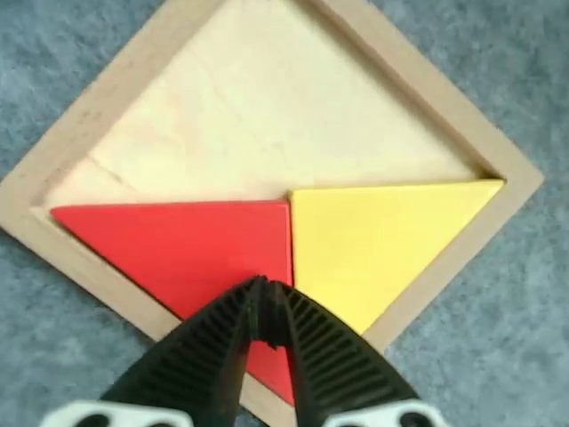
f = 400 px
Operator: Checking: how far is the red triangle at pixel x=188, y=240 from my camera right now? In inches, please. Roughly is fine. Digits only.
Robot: 5
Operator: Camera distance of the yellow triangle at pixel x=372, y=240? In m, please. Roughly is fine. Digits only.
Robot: 0.13
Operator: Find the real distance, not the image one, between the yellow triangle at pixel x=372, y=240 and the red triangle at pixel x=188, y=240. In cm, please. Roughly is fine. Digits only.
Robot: 6
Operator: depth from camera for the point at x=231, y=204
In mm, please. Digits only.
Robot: 120
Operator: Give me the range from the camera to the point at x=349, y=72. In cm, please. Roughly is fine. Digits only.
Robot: 13
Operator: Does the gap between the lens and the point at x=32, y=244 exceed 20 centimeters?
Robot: No.
